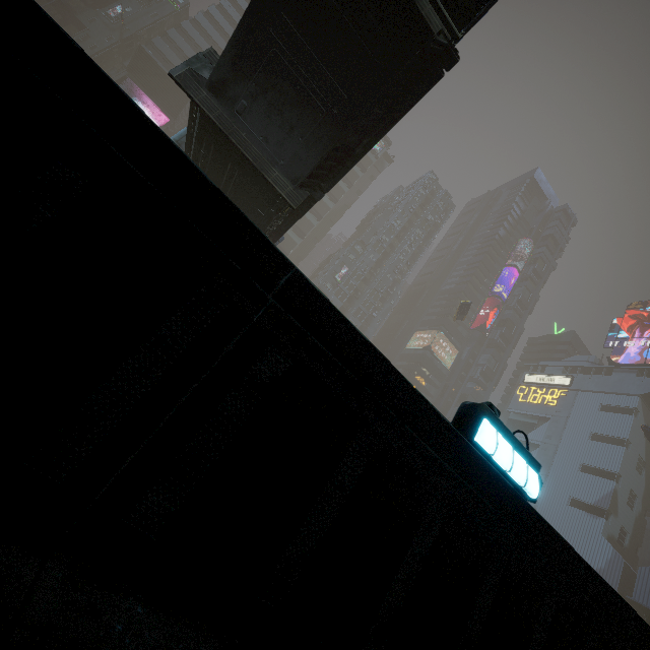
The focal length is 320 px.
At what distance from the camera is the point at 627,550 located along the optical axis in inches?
1939

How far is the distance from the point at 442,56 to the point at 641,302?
84.0 meters

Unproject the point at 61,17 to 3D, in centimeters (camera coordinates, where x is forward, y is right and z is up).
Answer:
(4981, -4039, 4709)

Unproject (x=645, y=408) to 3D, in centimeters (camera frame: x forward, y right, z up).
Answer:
(5562, 5484, -1434)

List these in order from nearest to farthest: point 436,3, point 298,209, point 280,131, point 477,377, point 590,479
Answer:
point 436,3 → point 280,131 → point 298,209 → point 590,479 → point 477,377

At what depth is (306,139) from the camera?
10828mm

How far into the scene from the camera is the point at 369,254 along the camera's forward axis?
234ft

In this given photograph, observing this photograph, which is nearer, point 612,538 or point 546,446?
point 612,538

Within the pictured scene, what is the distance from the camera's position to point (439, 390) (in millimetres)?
78562

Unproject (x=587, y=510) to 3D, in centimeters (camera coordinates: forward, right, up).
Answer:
(4962, 4009, -2830)

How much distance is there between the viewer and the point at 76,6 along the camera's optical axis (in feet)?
160

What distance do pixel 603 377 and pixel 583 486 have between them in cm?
2190

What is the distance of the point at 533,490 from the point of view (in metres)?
3.29

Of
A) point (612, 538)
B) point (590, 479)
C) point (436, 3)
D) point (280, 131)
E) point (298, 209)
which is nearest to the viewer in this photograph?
point (436, 3)

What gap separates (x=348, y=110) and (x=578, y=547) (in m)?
64.8

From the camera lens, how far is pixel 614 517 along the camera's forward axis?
48.4 metres

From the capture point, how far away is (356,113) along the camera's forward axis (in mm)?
10047

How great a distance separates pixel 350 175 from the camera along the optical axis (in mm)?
74375

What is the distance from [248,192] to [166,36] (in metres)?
57.3

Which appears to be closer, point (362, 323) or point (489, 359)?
point (362, 323)

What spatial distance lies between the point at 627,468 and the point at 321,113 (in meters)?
69.4

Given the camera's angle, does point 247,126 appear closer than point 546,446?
Yes

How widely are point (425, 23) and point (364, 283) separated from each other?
6378 cm
